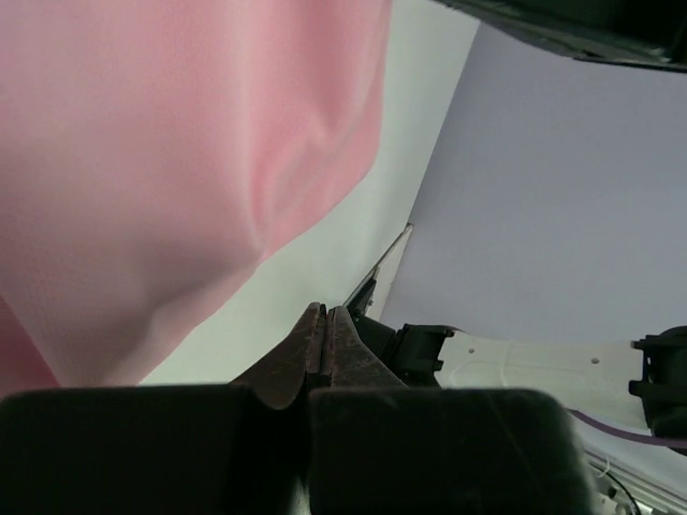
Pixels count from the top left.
Query: If you measured straight from the spot at pixel [48, 64] to the spot at pixel [222, 39] with a ruler, what would you get?
Result: ~3.9 cm
Query: Distance of the spot at pixel [421, 42] relative to the spot at pixel [509, 358]?
Result: ~31.1 cm
Query: Okay, the spot at pixel [48, 64] versus the spot at pixel [509, 358]: which one's closer to the camera?
Result: The spot at pixel [48, 64]
Query: How far is the spot at pixel [522, 262] away from the spot at pixel [408, 354]?
Result: ~33.4 cm
